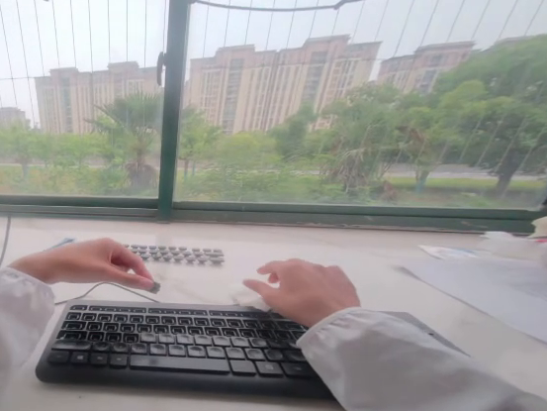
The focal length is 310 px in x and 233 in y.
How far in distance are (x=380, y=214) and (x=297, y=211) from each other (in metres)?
0.208

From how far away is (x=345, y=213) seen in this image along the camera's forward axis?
1.025 metres

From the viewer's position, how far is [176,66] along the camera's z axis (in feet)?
2.374

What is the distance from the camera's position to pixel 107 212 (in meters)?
0.881

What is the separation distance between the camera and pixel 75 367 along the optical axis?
21.9 cm

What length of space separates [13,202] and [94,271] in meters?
0.921

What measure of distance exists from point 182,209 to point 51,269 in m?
0.636

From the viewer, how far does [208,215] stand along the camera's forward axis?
0.890 meters

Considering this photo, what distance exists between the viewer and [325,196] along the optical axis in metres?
7.647

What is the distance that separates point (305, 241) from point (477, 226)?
0.463 metres

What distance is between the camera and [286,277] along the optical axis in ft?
1.198

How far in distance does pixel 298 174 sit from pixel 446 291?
4.911m

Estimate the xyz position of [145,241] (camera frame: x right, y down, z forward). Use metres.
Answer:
(-0.257, 0.095, 0.636)

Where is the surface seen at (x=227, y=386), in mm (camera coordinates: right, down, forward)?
(-31, 211, 262)

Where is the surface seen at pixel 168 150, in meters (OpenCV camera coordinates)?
(-0.245, -0.189, 0.778)

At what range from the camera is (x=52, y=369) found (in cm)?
20.8

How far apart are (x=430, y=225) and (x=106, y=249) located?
3.034ft

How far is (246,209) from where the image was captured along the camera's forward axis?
93.4cm
